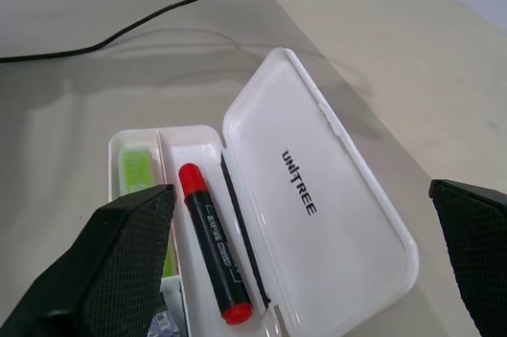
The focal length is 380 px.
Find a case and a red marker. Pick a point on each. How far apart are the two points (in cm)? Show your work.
Case: at (329, 262), depth ≈ 20.0 cm
Red marker: at (228, 288), depth ≈ 21.6 cm
Difference across the image ≈ 5.8 cm
Depth difference = 21.6 - 20.0 = 1.6 cm
Straight-line distance = √(difference across the image² + depth difference²) = √(5.8² + 1.6²) = 6.0 cm
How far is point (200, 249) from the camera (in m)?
0.241
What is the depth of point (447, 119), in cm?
42.3
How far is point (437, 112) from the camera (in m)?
0.431
